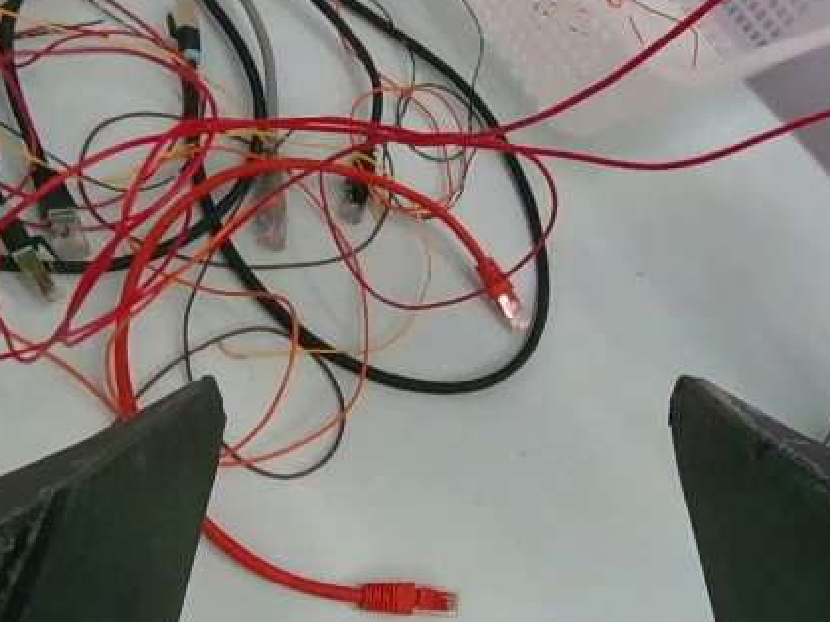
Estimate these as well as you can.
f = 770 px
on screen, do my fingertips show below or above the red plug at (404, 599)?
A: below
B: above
B: above
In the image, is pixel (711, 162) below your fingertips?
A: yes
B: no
B: no
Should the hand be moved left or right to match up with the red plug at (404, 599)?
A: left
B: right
A: left
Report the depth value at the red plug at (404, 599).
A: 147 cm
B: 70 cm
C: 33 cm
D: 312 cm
C: 33 cm
